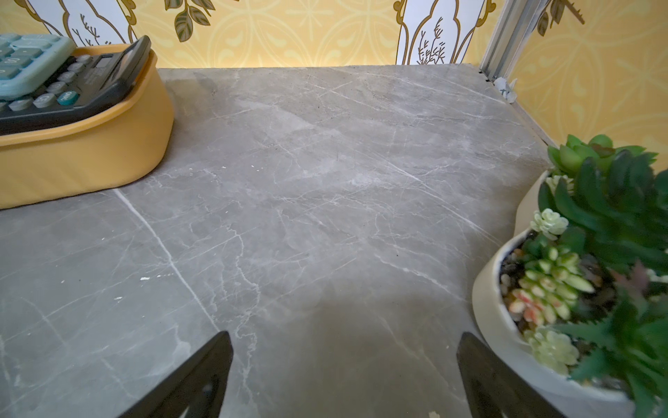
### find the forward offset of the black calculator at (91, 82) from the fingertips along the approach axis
160 millimetres more.

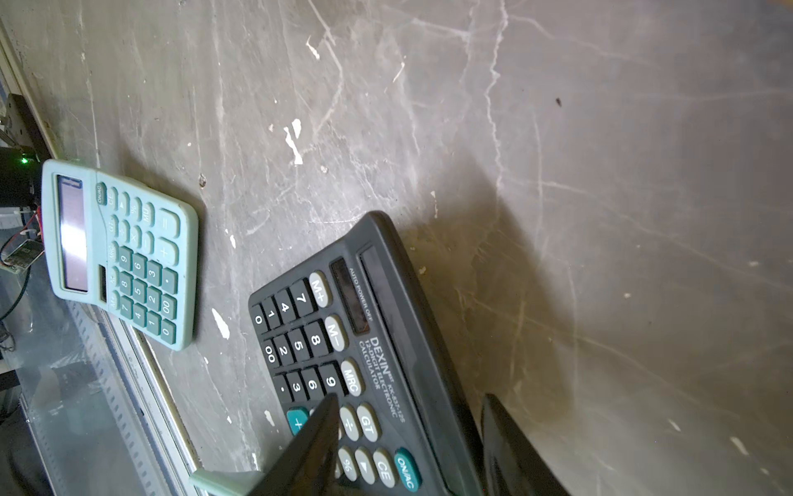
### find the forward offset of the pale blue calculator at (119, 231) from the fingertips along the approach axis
150 millimetres more.

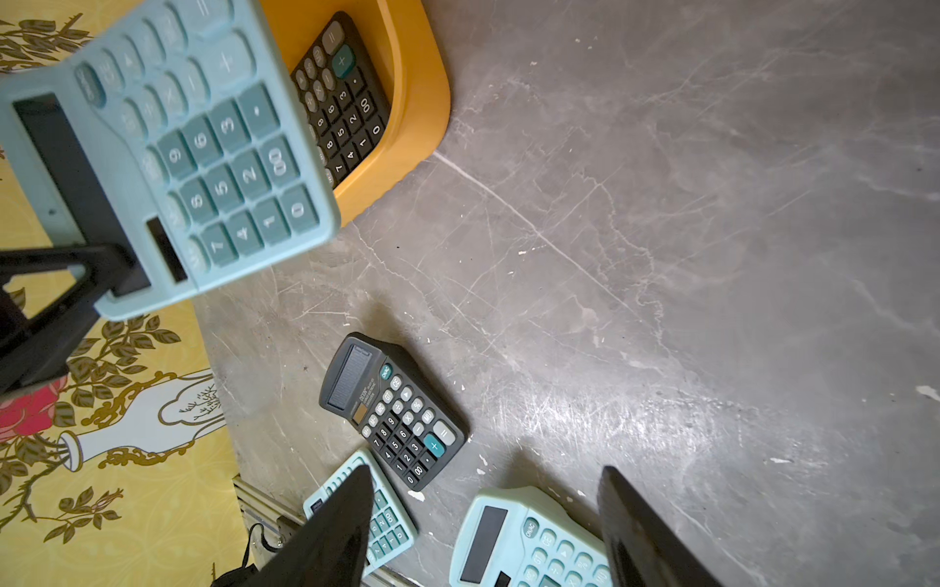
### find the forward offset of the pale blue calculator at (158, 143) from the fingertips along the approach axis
106 millimetres more.

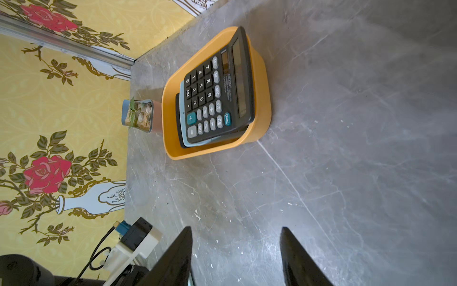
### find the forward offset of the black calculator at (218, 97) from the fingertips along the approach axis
181 millimetres more.

